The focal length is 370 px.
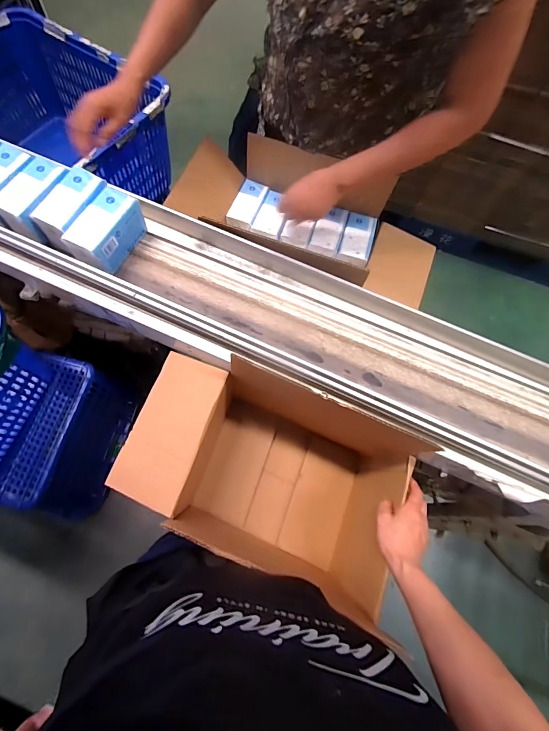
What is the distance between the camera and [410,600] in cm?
52.7

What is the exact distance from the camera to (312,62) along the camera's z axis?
1.685 ft

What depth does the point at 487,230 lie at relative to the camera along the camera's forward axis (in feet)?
4.936

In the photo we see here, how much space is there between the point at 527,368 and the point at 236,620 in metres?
0.580

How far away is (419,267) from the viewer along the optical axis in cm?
77.7

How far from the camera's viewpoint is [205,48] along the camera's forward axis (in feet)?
5.953

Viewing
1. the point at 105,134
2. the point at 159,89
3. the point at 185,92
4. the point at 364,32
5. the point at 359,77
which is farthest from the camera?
the point at 185,92

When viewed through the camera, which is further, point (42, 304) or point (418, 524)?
point (42, 304)

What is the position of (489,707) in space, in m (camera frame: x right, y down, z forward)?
(0.191, 0.302, 0.397)

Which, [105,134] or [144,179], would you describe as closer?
[105,134]

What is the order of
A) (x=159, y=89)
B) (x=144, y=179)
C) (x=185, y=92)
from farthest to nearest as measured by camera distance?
(x=185, y=92) → (x=144, y=179) → (x=159, y=89)

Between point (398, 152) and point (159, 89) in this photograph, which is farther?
point (159, 89)

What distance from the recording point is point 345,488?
0.869m

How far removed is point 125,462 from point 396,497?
44.3cm

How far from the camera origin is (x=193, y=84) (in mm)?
1941

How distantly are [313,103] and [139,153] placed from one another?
66.3 centimetres

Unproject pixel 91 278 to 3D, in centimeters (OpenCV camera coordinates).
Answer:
(-30.5, -14.8, 57.6)

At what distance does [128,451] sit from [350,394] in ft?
1.205

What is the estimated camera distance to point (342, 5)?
0.445 m

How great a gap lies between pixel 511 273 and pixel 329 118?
141.2 centimetres

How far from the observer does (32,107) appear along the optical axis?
1.256 metres

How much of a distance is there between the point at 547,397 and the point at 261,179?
686 millimetres

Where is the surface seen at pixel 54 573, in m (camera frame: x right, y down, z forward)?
(-0.705, 0.644, 1.229)
